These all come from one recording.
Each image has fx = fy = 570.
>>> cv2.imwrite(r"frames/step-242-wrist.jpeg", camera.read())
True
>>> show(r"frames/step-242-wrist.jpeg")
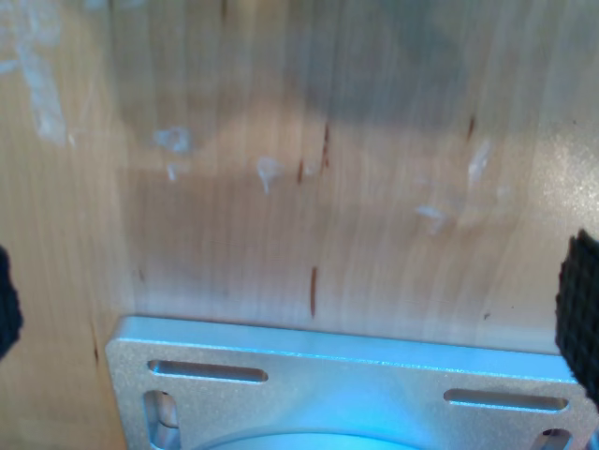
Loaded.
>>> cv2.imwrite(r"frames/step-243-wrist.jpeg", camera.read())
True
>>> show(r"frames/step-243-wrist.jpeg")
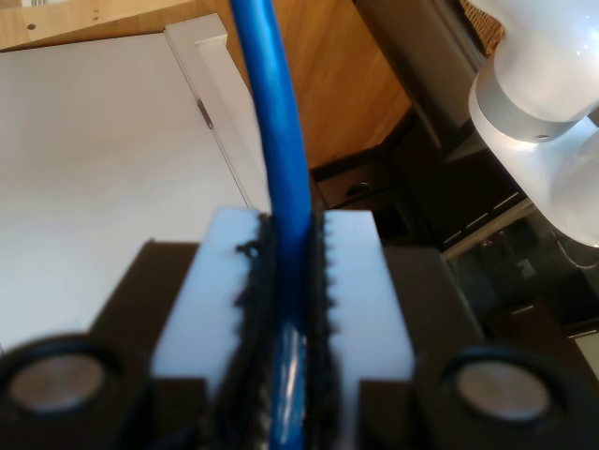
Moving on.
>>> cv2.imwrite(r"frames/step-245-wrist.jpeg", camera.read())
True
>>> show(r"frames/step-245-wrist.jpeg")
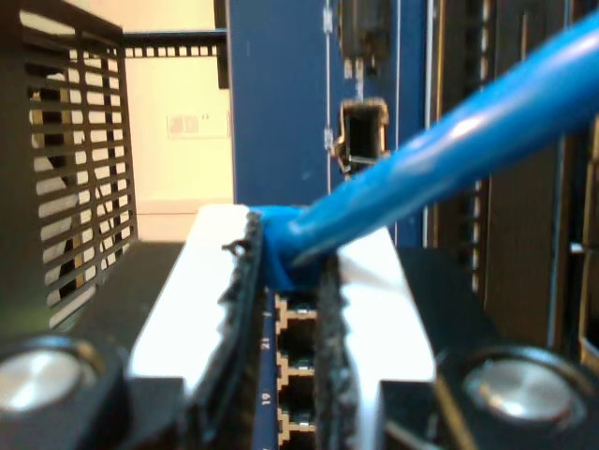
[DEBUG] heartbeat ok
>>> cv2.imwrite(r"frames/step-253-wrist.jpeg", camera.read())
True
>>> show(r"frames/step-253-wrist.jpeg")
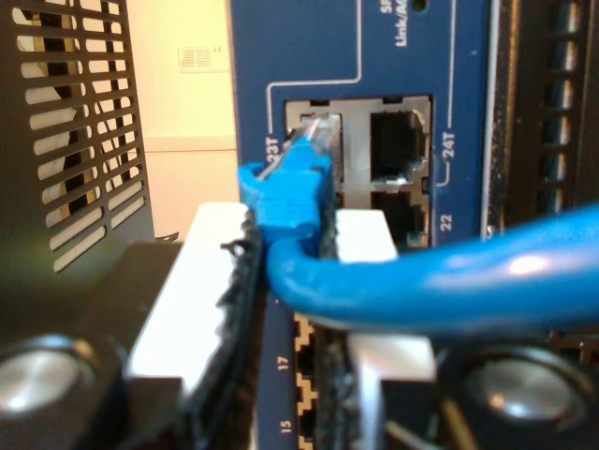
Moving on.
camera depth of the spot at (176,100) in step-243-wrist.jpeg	65in
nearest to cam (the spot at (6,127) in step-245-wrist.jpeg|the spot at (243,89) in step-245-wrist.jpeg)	the spot at (243,89) in step-245-wrist.jpeg
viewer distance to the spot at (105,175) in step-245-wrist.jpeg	19in
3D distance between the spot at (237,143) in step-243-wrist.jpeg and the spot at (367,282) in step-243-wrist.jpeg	63in
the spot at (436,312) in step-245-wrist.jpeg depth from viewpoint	3in
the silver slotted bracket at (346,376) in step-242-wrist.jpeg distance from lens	6in
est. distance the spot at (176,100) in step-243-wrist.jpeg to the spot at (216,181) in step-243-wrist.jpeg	11in
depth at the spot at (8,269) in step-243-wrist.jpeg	48in
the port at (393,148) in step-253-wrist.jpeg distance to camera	4in
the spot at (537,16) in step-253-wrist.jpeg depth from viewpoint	3in
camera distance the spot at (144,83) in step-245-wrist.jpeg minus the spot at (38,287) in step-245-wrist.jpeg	90in
